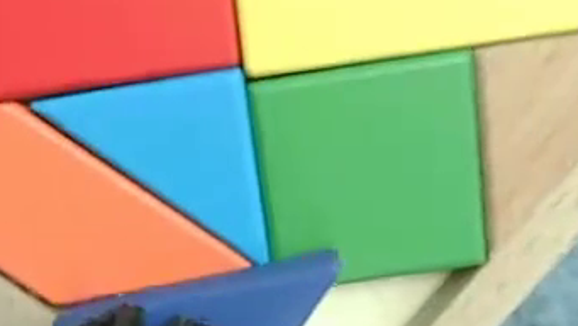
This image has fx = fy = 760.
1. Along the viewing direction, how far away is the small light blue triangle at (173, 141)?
~122 millimeters
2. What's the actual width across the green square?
~35 millimeters
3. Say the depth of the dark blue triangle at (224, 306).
~126 millimeters
